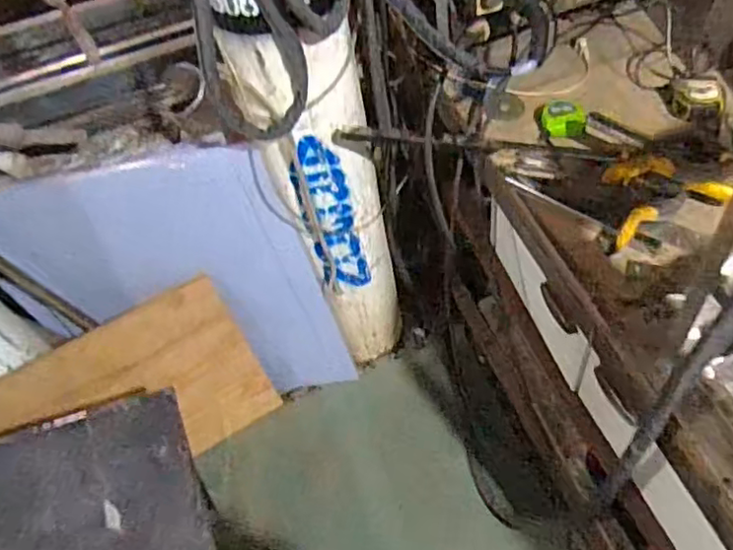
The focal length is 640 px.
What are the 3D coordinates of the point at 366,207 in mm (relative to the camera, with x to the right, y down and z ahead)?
(6, -144, 1347)

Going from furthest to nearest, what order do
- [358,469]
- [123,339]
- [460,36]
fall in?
1. [358,469]
2. [123,339]
3. [460,36]

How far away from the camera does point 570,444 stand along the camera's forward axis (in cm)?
141.2

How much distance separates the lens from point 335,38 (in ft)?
3.395

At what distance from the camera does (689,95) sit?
3.184 feet

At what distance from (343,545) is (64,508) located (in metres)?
0.693

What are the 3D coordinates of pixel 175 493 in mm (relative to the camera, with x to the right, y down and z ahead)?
(-285, 331, 1008)

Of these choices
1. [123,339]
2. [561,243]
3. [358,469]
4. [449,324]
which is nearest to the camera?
[561,243]

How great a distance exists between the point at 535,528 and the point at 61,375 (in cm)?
106.5

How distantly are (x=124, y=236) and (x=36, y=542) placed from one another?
0.729 meters

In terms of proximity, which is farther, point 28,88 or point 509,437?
point 509,437

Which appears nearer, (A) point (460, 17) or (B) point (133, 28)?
(A) point (460, 17)

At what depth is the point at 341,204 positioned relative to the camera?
1.277m

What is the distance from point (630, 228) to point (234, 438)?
1120mm

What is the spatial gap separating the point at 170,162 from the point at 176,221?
31.6cm

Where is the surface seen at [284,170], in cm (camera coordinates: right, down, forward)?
(-14.4, -19.4, 118.0)

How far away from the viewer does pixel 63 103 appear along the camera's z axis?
1452 millimetres

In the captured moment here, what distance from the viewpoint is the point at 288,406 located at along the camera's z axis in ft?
5.378

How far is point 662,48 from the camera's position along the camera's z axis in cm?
102.8

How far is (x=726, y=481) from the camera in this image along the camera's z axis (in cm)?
69.9

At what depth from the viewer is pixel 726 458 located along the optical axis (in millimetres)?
704

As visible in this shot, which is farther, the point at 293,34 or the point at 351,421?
the point at 351,421

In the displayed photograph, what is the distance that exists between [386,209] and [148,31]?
673 millimetres
